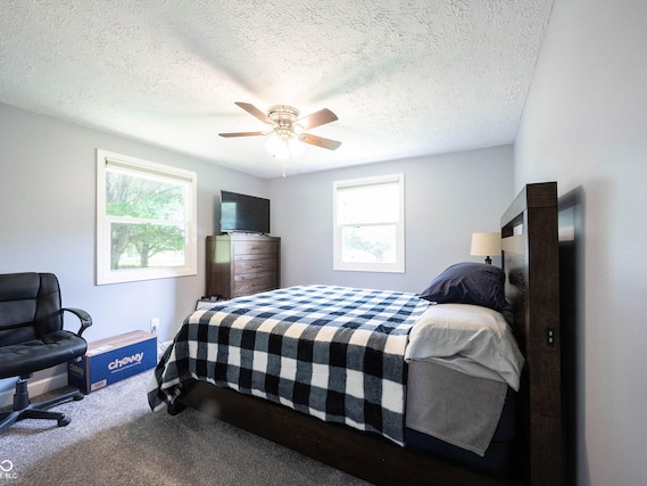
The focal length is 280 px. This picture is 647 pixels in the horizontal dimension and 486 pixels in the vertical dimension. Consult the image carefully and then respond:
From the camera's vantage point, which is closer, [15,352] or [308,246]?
[15,352]

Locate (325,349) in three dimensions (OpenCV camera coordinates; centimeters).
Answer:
(2, 58, 153)

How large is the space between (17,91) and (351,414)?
3.22 meters

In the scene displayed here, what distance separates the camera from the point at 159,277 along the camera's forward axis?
3.40 m

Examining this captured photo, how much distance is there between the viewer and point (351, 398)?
4.64 ft

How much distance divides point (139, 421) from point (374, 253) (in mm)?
2979

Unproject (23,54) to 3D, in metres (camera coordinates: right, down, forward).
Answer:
(-1.79, -1.13, 1.78)

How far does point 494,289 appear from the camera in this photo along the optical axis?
152 cm

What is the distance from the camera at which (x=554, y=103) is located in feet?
4.33

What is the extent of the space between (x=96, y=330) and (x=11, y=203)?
50.7 inches

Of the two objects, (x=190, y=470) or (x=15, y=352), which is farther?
(x=15, y=352)

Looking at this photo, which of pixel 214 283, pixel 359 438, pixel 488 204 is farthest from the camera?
pixel 214 283

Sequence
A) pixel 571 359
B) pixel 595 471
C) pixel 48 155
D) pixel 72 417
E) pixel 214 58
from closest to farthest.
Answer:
pixel 595 471
pixel 571 359
pixel 214 58
pixel 72 417
pixel 48 155

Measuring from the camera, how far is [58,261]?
2.66 m

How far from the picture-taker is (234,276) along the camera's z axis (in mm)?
3709

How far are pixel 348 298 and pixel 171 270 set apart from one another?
2.32m

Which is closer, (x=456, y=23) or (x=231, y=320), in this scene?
(x=456, y=23)

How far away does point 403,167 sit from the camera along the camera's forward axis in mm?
3668

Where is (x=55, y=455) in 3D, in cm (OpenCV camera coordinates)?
(-156, 124, 172)

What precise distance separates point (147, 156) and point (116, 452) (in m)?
2.80

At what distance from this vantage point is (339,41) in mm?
1579

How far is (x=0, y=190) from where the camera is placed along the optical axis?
93.3 inches

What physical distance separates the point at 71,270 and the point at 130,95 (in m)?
1.71
